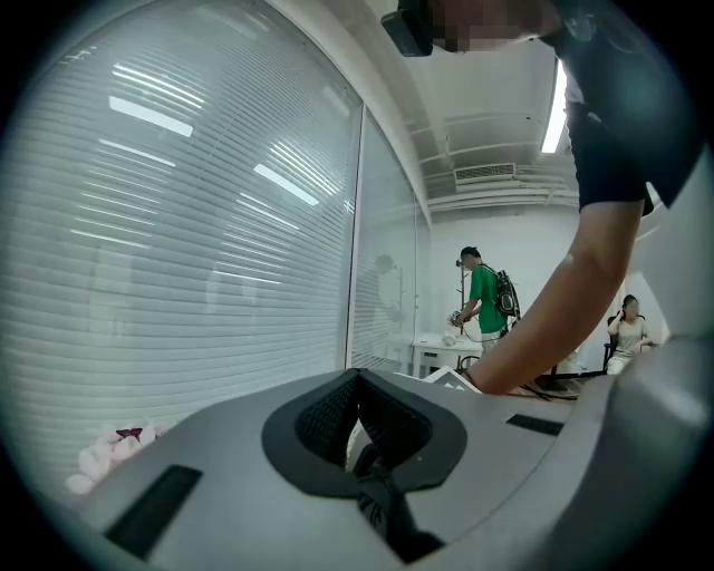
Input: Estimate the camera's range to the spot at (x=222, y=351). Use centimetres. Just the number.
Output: 28.5
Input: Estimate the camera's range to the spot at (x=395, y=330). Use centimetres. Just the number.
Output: 107.6
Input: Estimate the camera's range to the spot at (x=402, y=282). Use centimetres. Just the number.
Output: 119.4
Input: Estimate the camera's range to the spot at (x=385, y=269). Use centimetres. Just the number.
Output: 94.0
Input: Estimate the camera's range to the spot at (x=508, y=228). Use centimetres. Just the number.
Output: 216.8
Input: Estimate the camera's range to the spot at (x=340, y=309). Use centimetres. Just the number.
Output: 62.2
